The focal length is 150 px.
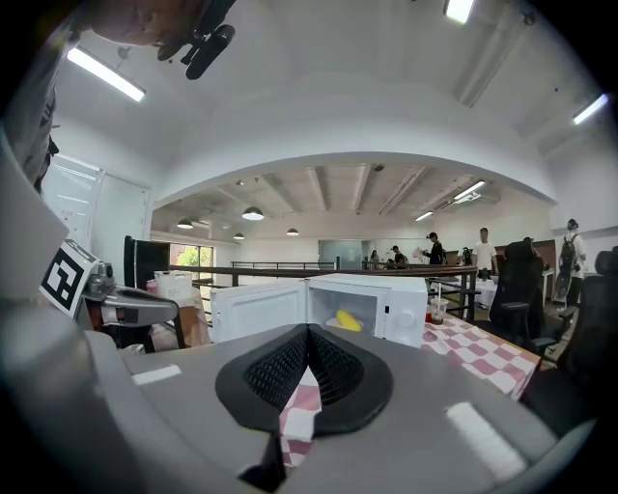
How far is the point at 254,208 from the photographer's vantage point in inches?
124.77

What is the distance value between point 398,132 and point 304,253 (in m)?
4.484

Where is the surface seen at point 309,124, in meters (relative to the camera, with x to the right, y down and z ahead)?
(-0.009, -1.443, 1.381)

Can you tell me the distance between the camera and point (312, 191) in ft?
15.399

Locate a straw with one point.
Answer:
(439, 290)

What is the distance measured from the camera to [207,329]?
1.287 m

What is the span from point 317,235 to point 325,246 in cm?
50.9

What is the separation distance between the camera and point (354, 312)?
65.9 cm

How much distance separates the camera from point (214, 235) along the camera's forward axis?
16.469 ft

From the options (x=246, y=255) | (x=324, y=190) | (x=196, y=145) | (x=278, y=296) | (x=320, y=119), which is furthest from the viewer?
(x=246, y=255)

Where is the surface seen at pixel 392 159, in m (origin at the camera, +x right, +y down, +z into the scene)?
(0.872, -0.956, 1.281)

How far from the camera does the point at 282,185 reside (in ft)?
14.275

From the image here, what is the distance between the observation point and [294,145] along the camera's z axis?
54.61 inches

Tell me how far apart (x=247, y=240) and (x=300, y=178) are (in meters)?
3.337

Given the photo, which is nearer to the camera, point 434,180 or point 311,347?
point 311,347

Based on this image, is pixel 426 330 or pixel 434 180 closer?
pixel 426 330

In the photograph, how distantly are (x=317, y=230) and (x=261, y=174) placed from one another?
3.910m

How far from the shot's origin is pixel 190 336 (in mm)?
1157

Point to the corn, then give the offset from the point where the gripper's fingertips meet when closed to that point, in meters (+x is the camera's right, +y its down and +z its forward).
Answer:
(347, 321), offset (0.152, 0.232, 0.425)
